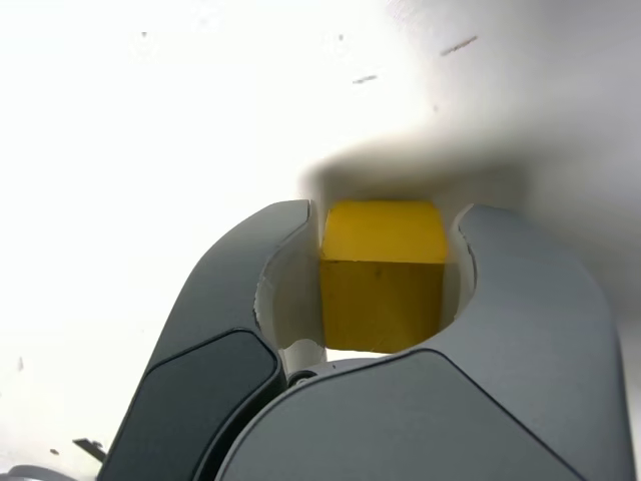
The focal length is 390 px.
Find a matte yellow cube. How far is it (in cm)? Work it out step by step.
Pixel: (383, 274)
Endpoints: (319, 275), (442, 278)
Span in the image = sqrt((442 - 319)**2 + (278 - 275)**2) = 123 px
Real span ~ 3.6 cm
Depth = focal length * real span / span in the image = 390 * 3.6 / 123 = 11.4 cm
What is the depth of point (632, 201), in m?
0.139
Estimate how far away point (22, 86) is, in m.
0.156
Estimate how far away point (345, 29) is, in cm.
12.4
